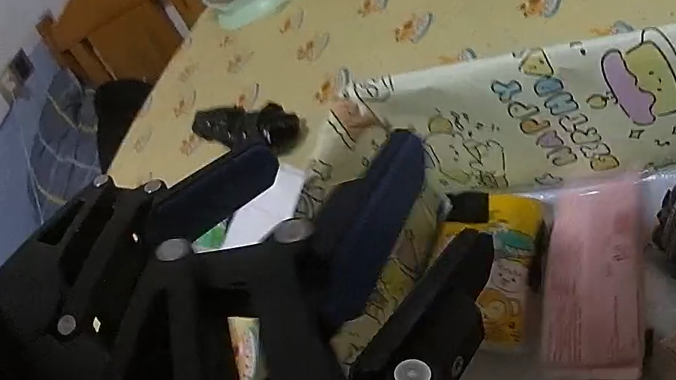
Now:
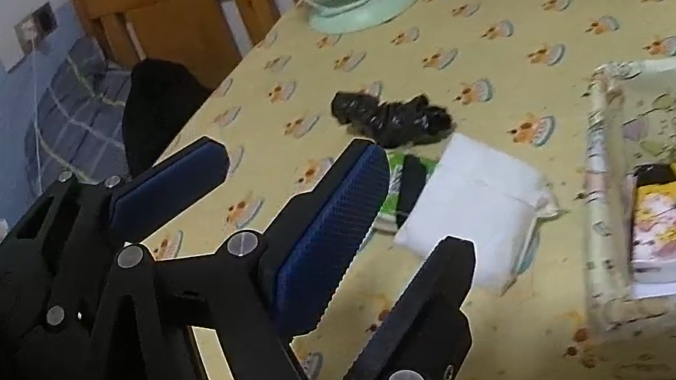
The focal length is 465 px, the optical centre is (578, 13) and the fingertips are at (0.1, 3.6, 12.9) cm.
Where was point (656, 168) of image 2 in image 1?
[470, 198]
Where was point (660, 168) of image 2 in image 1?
[475, 198]
